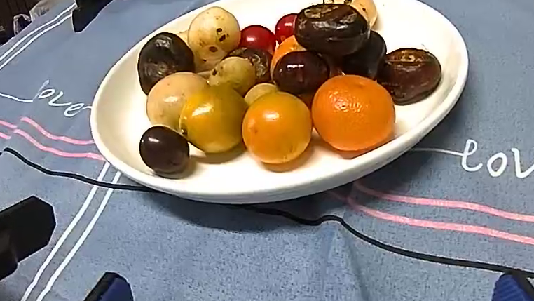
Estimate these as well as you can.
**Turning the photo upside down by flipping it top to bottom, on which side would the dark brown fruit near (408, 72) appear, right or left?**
right

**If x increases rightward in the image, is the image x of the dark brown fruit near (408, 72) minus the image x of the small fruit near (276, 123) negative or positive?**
positive

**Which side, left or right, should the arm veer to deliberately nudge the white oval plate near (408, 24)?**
right

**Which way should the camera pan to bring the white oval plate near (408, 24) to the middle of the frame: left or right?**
right

